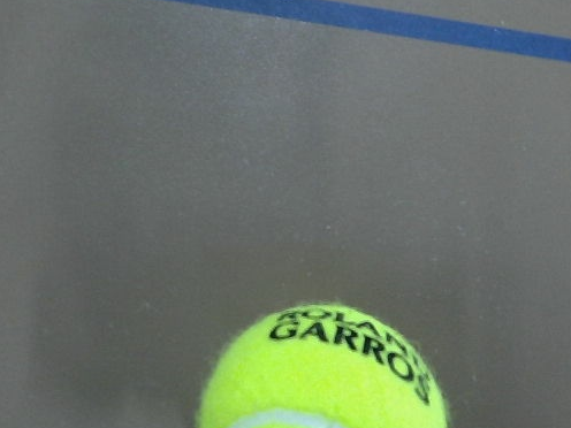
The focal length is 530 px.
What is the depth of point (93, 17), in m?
0.197
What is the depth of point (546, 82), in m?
0.212
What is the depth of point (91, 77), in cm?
19.3
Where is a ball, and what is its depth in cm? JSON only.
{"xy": [319, 373], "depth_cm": 12.3}
